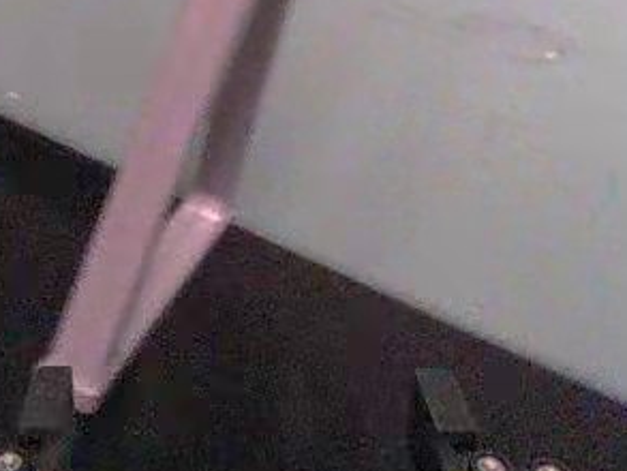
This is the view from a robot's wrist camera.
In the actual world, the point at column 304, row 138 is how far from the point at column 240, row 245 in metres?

around 0.067 metres

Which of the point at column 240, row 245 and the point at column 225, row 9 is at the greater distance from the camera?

the point at column 240, row 245

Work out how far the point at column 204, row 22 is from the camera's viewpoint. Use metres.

around 0.278 metres

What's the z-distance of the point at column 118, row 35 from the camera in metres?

around 0.451 metres

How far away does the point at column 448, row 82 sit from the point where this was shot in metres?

around 0.421 metres

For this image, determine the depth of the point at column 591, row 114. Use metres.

around 0.414 metres

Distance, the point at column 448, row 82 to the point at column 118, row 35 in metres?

around 0.179 metres

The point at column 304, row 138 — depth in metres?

around 0.448 metres

